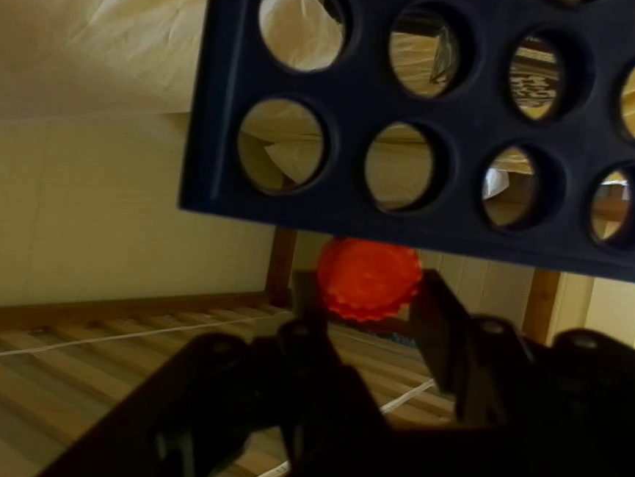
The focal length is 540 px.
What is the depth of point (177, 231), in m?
1.749
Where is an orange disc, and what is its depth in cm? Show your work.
Pixel: (368, 270)
Endpoints: (317, 273), (417, 289)
Apparent span = sqrt((417 - 317)**2 + (289 - 273)**2) = 101 px
Physical span ~ 3.0 cm
Depth = focal length * physical span / apparent span = 540 * 3.0 / 101 = 16.0 cm
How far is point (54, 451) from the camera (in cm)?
76.9
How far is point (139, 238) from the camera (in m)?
1.633
